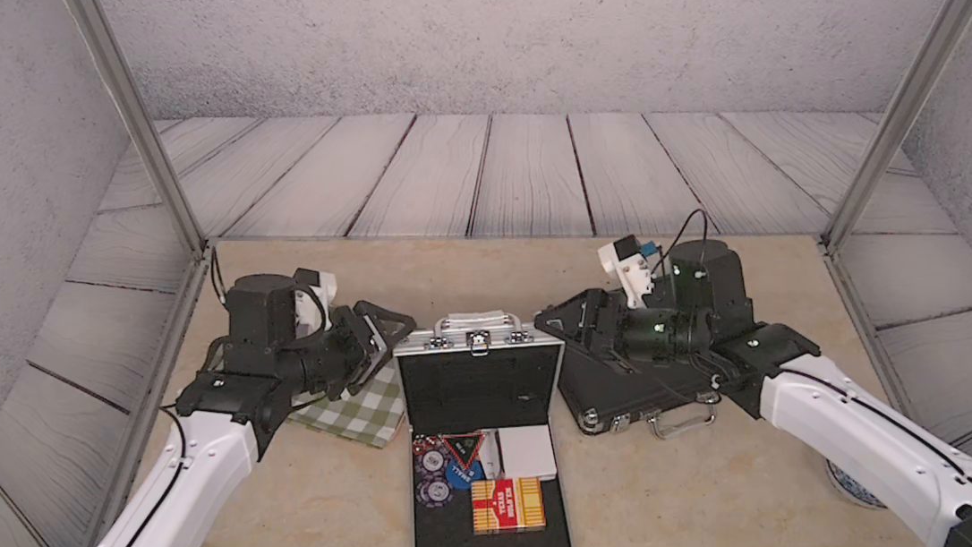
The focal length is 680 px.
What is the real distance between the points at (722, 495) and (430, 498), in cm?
39.8
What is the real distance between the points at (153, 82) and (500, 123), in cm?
53.5
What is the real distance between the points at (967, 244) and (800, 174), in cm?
29.5
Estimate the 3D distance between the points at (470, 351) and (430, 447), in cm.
21.5
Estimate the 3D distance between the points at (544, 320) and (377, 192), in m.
0.549
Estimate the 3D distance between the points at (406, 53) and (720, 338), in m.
0.632
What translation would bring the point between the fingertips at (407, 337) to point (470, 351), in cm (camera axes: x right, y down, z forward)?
7.4, 1.5, -1.2
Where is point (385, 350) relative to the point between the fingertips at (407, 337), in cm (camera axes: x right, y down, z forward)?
-1.4, 0.7, -9.2
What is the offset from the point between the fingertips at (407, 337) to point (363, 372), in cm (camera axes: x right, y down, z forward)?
-3.8, 3.1, -8.2
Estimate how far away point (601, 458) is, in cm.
95.6
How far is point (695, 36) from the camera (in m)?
0.980
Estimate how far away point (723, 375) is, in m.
0.611
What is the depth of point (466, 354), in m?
0.791
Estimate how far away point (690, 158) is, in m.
1.147
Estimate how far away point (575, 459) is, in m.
0.956
